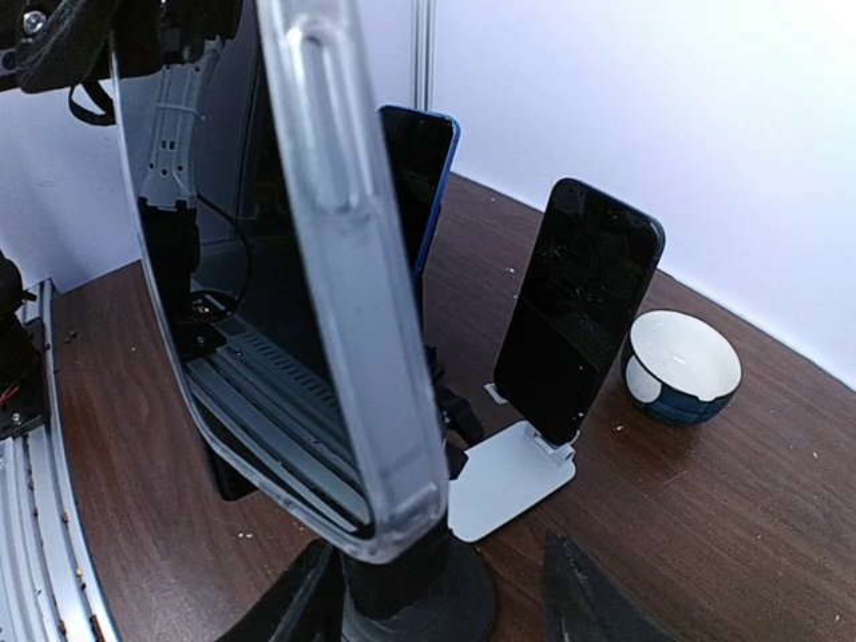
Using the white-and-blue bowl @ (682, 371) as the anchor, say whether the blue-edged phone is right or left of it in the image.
left
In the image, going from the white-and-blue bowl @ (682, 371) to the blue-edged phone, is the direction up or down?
up
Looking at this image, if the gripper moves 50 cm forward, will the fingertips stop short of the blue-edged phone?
nope
